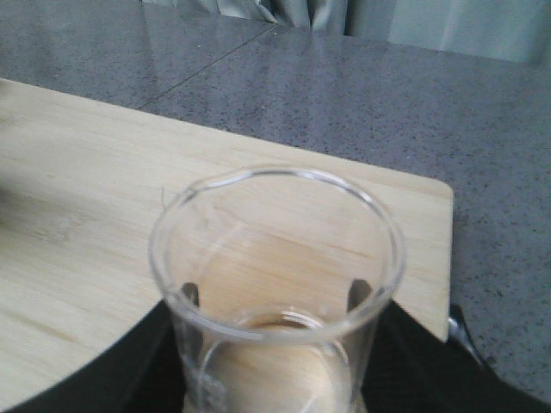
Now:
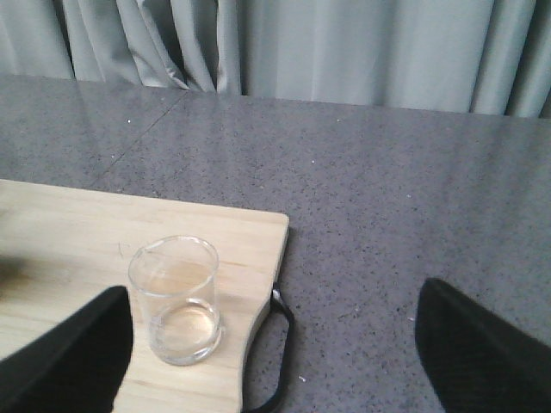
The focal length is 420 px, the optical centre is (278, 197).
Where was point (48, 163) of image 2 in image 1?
[86, 77]
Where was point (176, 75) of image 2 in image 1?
[263, 3]
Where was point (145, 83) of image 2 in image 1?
[223, 12]
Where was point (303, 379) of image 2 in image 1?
out of view
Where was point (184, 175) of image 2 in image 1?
[268, 113]
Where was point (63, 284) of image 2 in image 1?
[52, 242]
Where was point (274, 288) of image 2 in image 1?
[450, 315]
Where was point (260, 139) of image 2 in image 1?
[375, 84]
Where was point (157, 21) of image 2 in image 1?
out of view
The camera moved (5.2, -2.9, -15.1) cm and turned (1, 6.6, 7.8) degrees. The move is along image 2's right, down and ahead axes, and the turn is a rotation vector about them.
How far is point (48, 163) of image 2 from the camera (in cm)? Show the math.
In image 1: (86, 77)
Lens distortion: small
Corrected for the turn = (86, 77) rotated by (-1, -6.6, -7.8) degrees = (10, 110)
Disparity in y = 110 - 163 = -53 px
Pixels from centre = 110 - 197 = -87 px
Depth = (focal length * move down - pixels from centre * move ahead) / disparity = (420 * (-2.9) - (-87) * (-15.1)) / (-53) = (-1218 - 1313.7) / (-53) = -2531.7 / (-53) = 47.8 cm
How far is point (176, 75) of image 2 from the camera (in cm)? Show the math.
In image 1: (263, 3)
Lens distortion: small
Corrected for the turn = (263, 3) rotated by (-1, -6.6, -7.8) degrees = (189, 16)
Disparity in y = 16 - 75 = -59 px
Pixels from centre = 16 - 197 = -181 px
Depth = (focal length * move down - pixels from centre * move ahead) / disparity = (420 * (-2.9) - (-181) * (-15.1)) / (-59) = (-1218 - 2733.1) / (-59) = -3951.1 / (-59) = 67.0 cm
